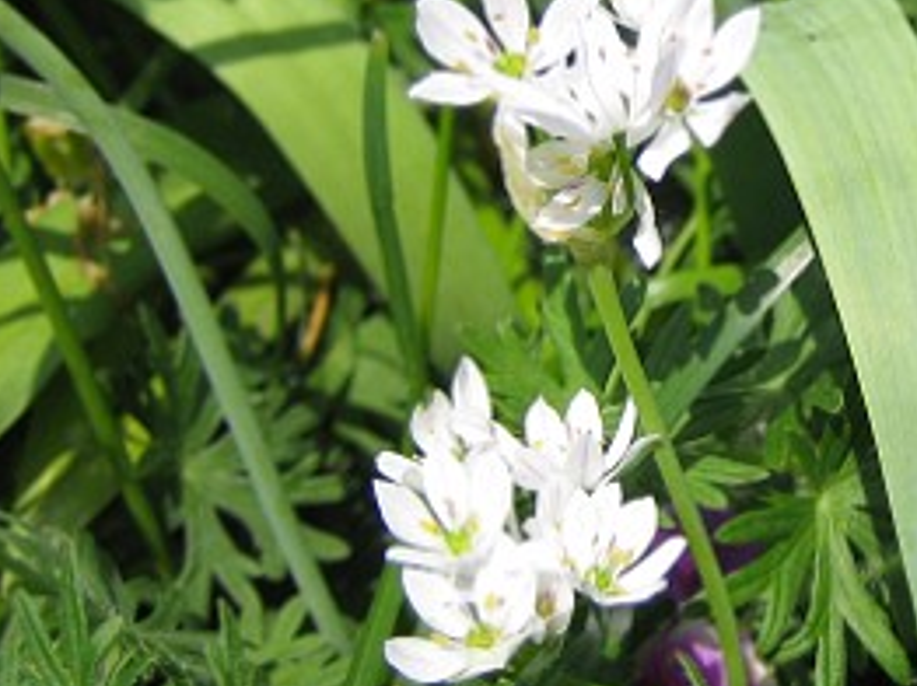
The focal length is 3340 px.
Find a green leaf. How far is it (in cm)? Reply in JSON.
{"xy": [887, 278], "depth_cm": 26.7}
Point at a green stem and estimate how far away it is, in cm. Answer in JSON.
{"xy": [36, 271], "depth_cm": 30.0}
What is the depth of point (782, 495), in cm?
27.7
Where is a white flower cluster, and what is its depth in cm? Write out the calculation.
Position in the image: (593, 85)
Endpoints: (411, 96), (754, 47)
Size in pixels = √((754 - 411)² + (96 - 47)²) = 346 px
True size ≈ 2.7 cm
Distance from the camera = focal length · true size / size in pixels = 3340 · 2.7 / 346 = 26.1 cm
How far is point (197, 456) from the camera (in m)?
0.316
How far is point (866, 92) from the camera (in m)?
0.279
